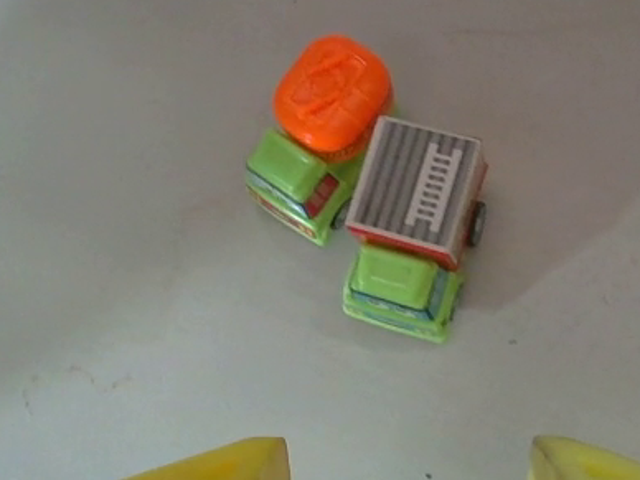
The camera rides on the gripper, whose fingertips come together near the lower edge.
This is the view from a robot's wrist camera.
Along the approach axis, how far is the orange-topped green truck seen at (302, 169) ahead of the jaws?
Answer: 8.5 cm
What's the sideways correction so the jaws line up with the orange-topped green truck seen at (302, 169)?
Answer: left by 2.7 cm
